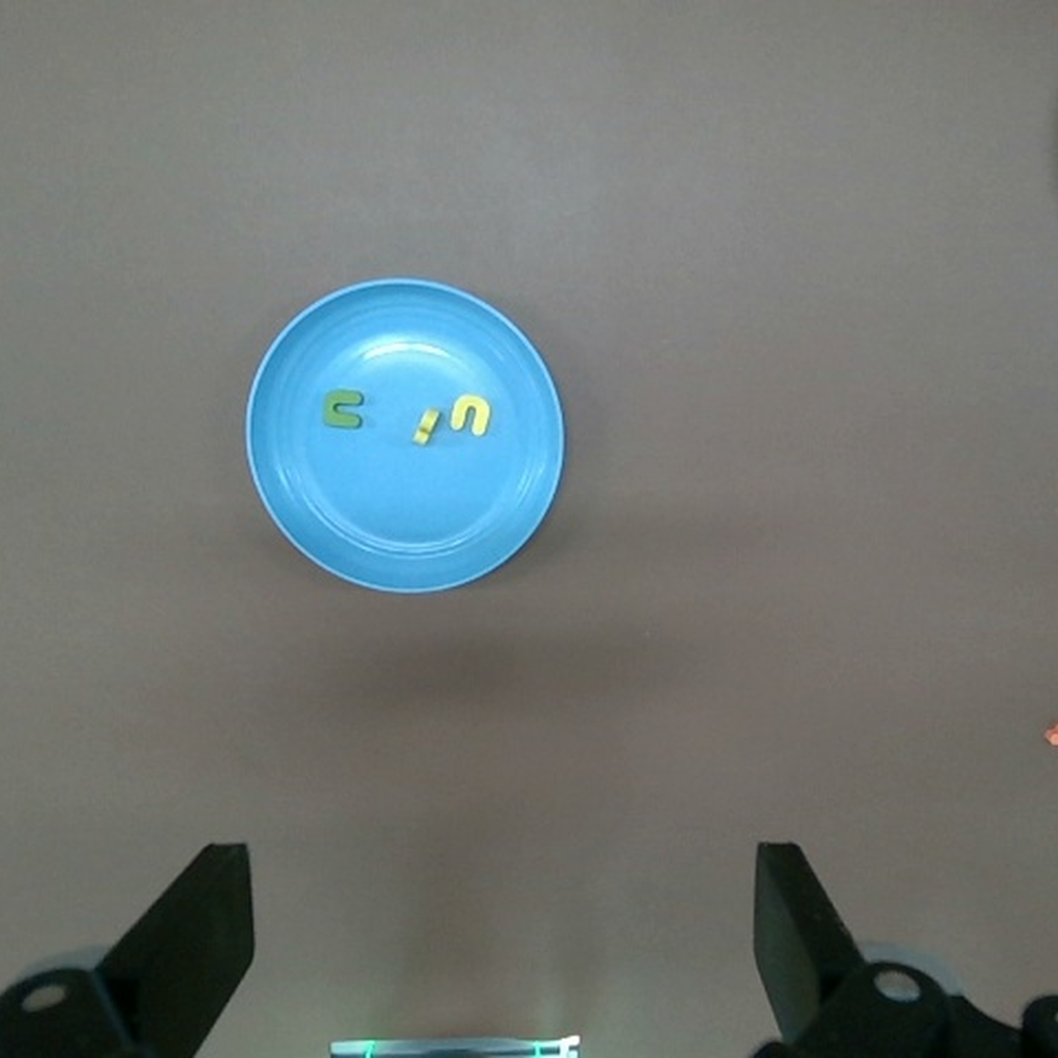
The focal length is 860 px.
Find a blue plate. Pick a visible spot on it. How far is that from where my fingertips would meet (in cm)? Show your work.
Where the fingertips would meet: pixel (506, 861), depth ≈ 16.4 cm
Blue plate: pixel (404, 428), depth ≈ 55.3 cm
Forward = object depth - fingertip depth = 55.3 - 16.4 = 38.9 cm
Right of the fingertips ≈ -9.0 cm
Down from the fingertips ≈ -13.3 cm
Straight-line distance = √(forward² + right² + down²) = √(38.9² + (-9.0)² + (-13.3)²) = 42.1 cm
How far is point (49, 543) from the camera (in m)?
0.561
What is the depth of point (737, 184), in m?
0.535
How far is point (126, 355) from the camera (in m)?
0.537
